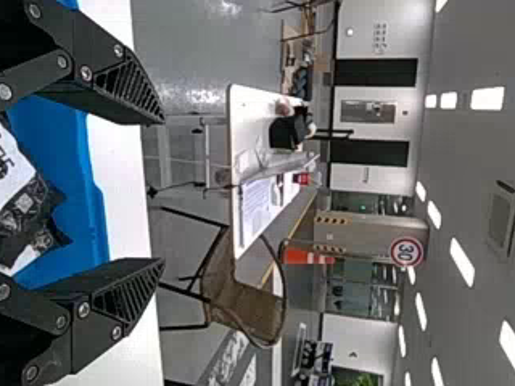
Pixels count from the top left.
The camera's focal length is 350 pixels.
Side to side, the width of the round red-rimmed sign is about forty-five centimetres.
From the viewpoint of this photo, the round red-rimmed sign is four hundred ninety-one centimetres away.
